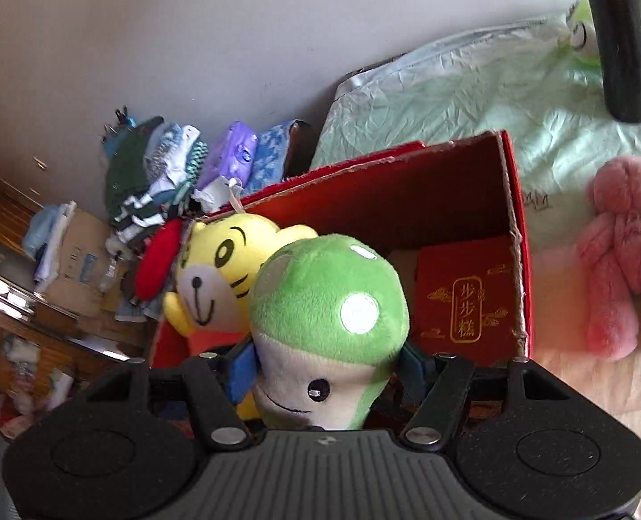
<question>Guess how far the spot at [311, 414] is from the lens.
a) 202 mm
b) 120 mm</question>
<answer>b</answer>
<question>Order the spot at [168, 299] and the spot at [308, 131] by distance to the camera: which is closest?
a) the spot at [308, 131]
b) the spot at [168, 299]</question>
<answer>b</answer>
<question>what depth is the spot at [430, 280] at
a) 940 mm
b) 238 mm
c) 473 mm
d) 1866 mm</question>
<answer>b</answer>
<question>From this vantage point, how far off is the spot at [383, 349]?
a) 34 mm
b) 60 mm
c) 108 mm</question>
<answer>c</answer>
<question>When you look at this photo, can you tell me which of the two, the spot at [350, 219] or the spot at [294, 330], is positioned farther away from the camera that took it?
a) the spot at [294, 330]
b) the spot at [350, 219]</question>
<answer>b</answer>
<question>What's the as-the-crow-flies distance from the spot at [311, 414] to the spot at [350, 219]?
a) 43 mm
b) 85 mm
c) 170 mm</question>
<answer>c</answer>
